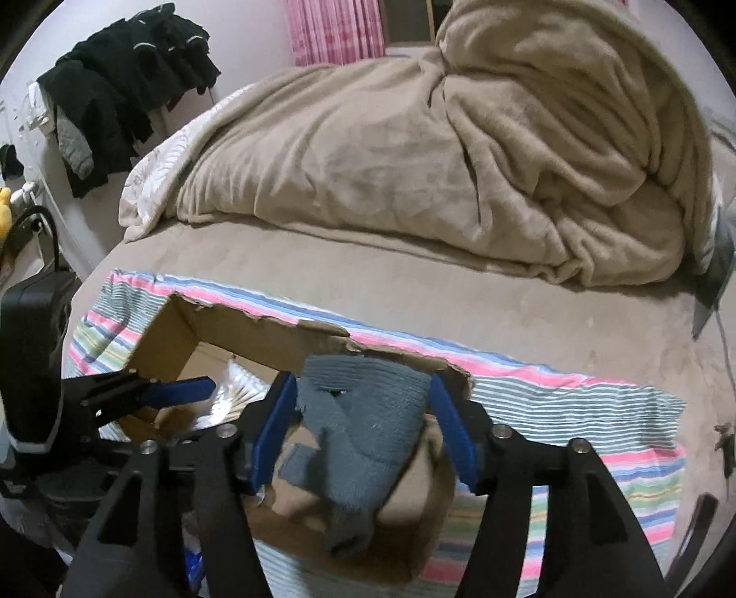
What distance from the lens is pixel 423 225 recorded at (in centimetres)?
32.2

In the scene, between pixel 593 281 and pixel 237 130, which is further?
pixel 237 130

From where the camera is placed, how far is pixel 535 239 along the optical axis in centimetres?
27.2

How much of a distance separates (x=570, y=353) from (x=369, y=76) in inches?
22.18

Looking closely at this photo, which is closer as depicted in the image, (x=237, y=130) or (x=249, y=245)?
(x=249, y=245)

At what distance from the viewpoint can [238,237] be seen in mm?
427

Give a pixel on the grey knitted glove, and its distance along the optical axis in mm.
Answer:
(368, 437), 146 mm

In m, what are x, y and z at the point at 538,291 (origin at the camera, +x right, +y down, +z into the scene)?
(0.211, -0.012, 0.295)

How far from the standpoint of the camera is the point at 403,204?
0.315m

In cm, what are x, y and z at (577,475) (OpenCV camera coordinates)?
(5.9, 4.8, 5.0)

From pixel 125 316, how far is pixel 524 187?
55.7 cm

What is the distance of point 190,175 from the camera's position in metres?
0.445

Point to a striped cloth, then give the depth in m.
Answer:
(575,414), 0.174 m

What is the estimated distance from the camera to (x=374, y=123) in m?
0.298

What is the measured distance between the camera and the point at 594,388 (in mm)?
178

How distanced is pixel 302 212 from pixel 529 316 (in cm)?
32.5

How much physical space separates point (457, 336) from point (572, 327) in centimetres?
14.3

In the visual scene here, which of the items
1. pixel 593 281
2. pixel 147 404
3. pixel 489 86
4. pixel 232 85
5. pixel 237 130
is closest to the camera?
pixel 147 404

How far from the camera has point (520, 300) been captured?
0.291 metres
